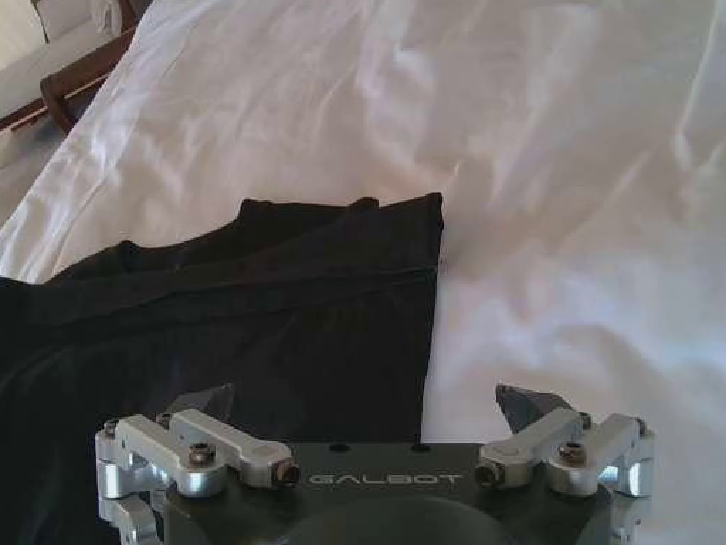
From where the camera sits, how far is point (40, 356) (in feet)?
1.636

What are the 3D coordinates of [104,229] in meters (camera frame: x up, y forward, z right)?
(0.051, 0.640, -0.307)

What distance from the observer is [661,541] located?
0.231m

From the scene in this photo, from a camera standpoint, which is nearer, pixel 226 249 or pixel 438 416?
pixel 438 416

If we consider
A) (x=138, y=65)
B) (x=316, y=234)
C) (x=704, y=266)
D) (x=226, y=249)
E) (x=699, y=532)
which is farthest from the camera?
(x=138, y=65)

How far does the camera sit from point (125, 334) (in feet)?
1.548

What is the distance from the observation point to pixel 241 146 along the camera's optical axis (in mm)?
634

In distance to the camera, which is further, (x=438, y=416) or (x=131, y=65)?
(x=131, y=65)

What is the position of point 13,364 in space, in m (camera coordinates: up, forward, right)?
(-0.085, 0.498, -0.325)

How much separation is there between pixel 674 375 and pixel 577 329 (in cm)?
5.0

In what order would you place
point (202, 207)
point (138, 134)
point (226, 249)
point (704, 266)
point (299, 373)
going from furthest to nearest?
point (138, 134) → point (202, 207) → point (226, 249) → point (299, 373) → point (704, 266)

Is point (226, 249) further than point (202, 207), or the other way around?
point (202, 207)

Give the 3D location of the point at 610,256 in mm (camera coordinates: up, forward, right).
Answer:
(9, 312, 136)

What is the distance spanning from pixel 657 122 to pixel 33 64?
3.724 m

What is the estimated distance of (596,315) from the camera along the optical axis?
0.977ft

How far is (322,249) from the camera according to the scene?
41.0 cm

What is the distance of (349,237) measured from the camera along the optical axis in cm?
40.9

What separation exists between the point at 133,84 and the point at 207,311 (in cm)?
74.1

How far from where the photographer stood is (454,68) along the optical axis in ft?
1.744

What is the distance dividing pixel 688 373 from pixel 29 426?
0.477m

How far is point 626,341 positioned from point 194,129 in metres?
0.615

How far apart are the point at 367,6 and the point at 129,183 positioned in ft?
1.256

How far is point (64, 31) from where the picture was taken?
3361 millimetres
